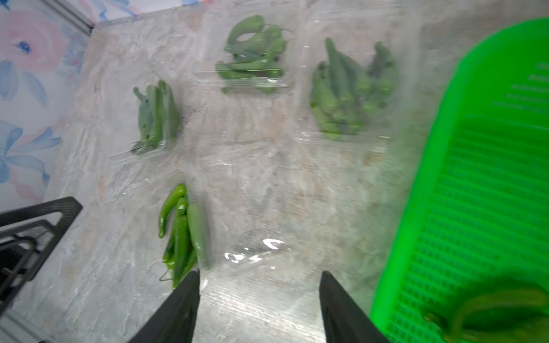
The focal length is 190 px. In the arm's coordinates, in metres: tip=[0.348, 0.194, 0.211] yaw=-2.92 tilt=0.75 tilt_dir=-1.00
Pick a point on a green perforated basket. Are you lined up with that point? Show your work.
Green perforated basket: at (473, 230)
Where the gripper would land if lowered vertically: (306, 241)
Error right in the picture: about 0.190 m
Error up in the picture: about 0.018 m
Picture right, in the arm's axes = (cos(yaw), sin(yaw)) = (cos(-2.92), sin(-2.92)) = (-0.976, -0.220)
Picture up, in the arm's axes = (-sin(yaw), cos(yaw)) = (0.220, -0.976)
Move = error right * picture right + error up * picture up = 0.190 * (-0.976, -0.220) + 0.018 * (0.220, -0.976) = (-0.181, -0.059) m
New position = tip + move = (0.348, 0.194) + (-0.181, -0.059) = (0.167, 0.135) m
Distance to move = sqrt((-0.181)^2 + (-0.059)^2) = 0.190 m
Lined up (within 0.02 m)? 0.190 >= 0.02, so no
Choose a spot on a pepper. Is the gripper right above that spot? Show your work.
Pepper: at (178, 192)
Where the gripper would land if lowered vertically: (306, 241)
Error right in the picture: about -0.212 m
Error up in the picture: about 0.069 m
Picture right, in the arm's axes = (cos(yaw), sin(yaw)) = (cos(-2.92), sin(-2.92)) = (-0.976, -0.220)
Picture up, in the arm's axes = (-sin(yaw), cos(yaw)) = (0.220, -0.976)
Move = error right * picture right + error up * picture up = -0.212 * (-0.976, -0.220) + 0.069 * (0.220, -0.976) = (0.222, -0.021) m
New position = tip + move = (0.348, 0.194) + (0.222, -0.021) = (0.570, 0.173) m
Distance to move = sqrt(0.222^2 + (-0.021)^2) = 0.223 m
Lined up (within 0.02 m)? 0.223 >= 0.02, so no
